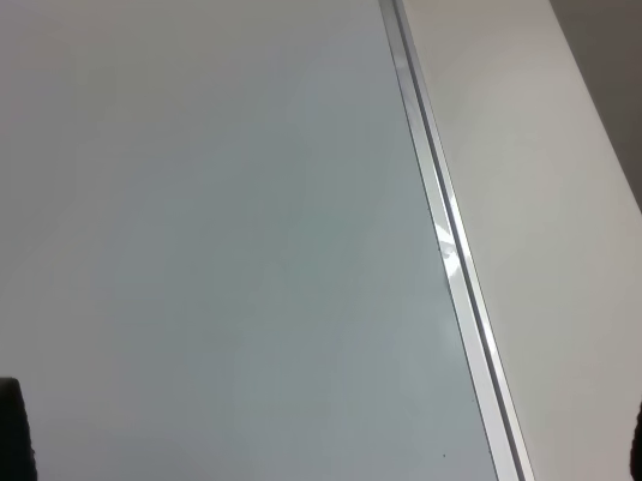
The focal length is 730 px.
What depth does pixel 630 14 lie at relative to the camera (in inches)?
29.83

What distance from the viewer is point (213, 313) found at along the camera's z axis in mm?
411

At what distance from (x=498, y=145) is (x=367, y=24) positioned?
158 mm

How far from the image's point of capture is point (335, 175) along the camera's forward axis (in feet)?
1.572

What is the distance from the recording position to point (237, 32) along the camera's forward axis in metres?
0.568

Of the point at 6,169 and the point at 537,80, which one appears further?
the point at 537,80

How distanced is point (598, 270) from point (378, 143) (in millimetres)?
163

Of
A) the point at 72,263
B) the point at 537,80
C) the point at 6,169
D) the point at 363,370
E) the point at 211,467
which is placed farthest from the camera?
the point at 537,80

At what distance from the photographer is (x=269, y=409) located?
37.6 cm

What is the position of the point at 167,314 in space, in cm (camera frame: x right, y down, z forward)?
(-8.6, 4.2, 41.0)

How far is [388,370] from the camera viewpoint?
39.3 cm

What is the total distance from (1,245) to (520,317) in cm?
30.5

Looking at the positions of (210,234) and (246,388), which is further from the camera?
(210,234)

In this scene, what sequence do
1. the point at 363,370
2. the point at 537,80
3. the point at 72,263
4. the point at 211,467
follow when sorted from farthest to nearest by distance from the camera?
the point at 537,80, the point at 72,263, the point at 363,370, the point at 211,467

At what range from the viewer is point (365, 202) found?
0.465 m

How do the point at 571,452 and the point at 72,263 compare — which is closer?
the point at 571,452

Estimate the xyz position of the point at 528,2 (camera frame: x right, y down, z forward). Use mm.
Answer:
(165, -189, 591)

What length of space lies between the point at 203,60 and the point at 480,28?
213 mm

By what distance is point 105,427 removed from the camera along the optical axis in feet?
1.205

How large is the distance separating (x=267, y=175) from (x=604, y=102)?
548 mm

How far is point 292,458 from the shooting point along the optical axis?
360 millimetres

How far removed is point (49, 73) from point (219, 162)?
0.153 meters

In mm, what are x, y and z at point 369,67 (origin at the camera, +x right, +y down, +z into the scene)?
(35, -128, 545)
